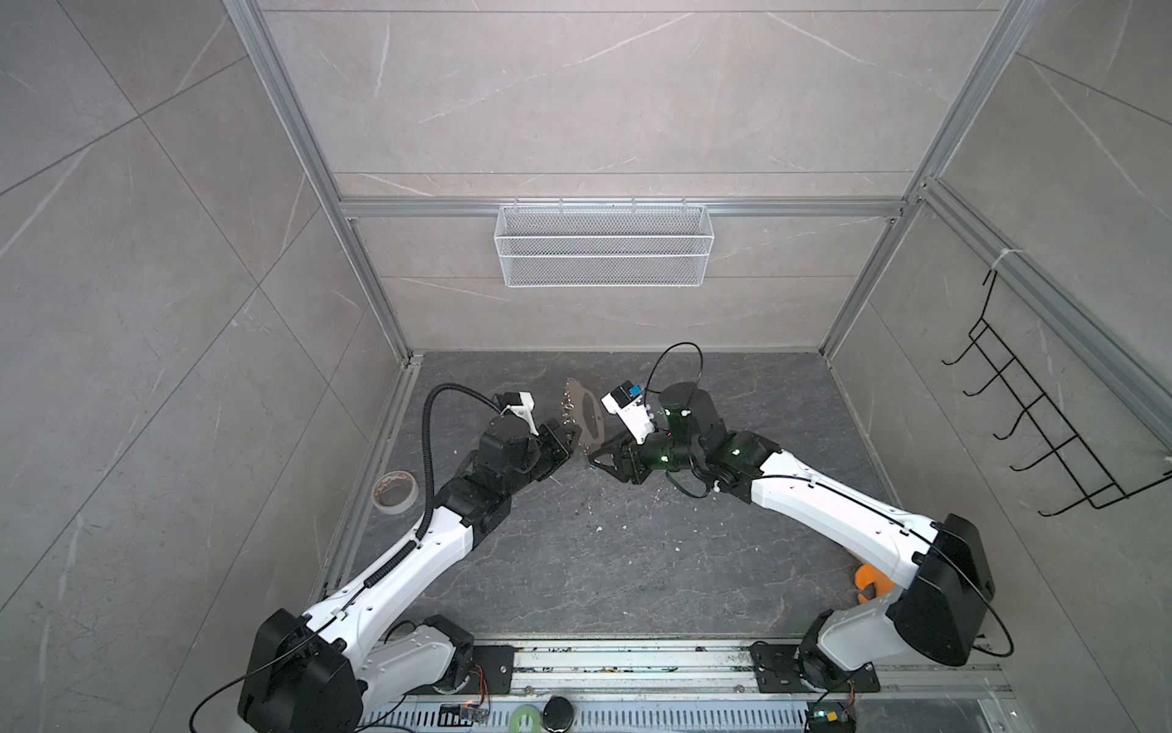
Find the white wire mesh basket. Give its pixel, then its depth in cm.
(649, 250), 89.7 cm
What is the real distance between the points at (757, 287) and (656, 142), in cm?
44.1
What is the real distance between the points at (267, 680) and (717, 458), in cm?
51.4
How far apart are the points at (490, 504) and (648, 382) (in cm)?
27.5
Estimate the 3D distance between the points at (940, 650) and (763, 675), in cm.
37.8
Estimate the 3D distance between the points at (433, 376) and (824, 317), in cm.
104.7
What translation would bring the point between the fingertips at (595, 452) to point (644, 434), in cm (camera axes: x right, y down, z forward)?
7.6, -3.8, -6.9
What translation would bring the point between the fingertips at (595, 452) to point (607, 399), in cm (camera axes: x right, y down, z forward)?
1.9, -9.1, -6.9
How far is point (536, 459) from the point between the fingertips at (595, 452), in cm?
15.0
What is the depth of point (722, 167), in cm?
88.3
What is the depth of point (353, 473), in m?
1.04
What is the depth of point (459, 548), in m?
0.54
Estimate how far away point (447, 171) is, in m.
0.89
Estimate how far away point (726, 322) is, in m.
1.20
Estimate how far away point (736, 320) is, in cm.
118.9
